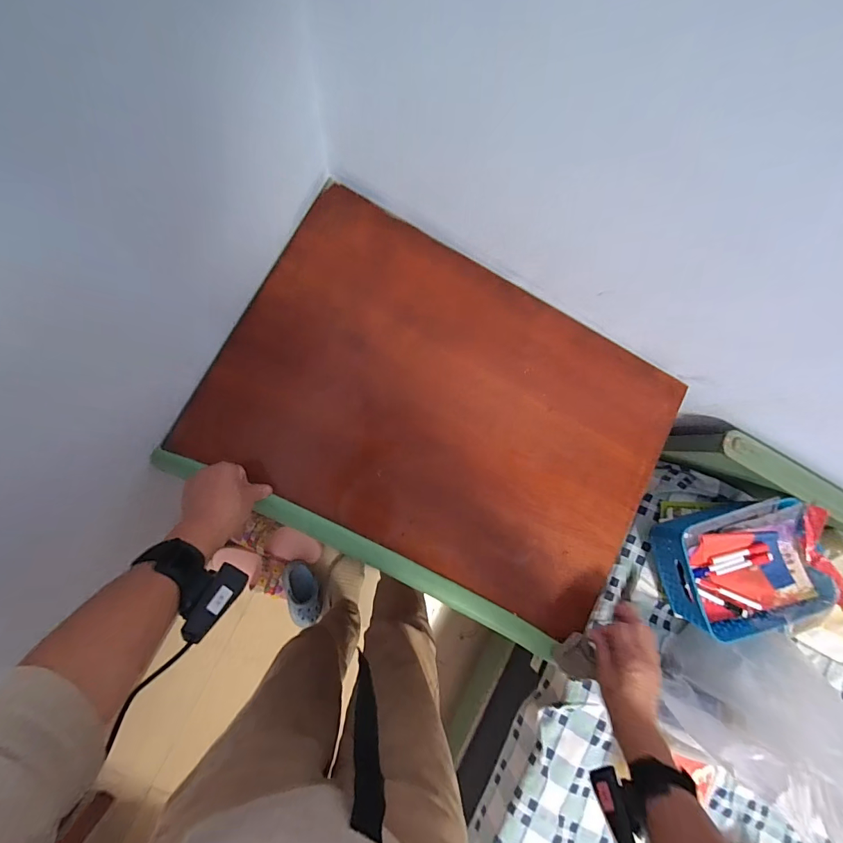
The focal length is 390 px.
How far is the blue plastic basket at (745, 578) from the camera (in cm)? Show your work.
Edges: (657, 582), (842, 582)
True span ≈ 32.8 cm
Span in the image = 842 - 657 = 185 px
Depth = focal length * true span / span in the image = 390 * 32.8 / 185 = 69.1 cm
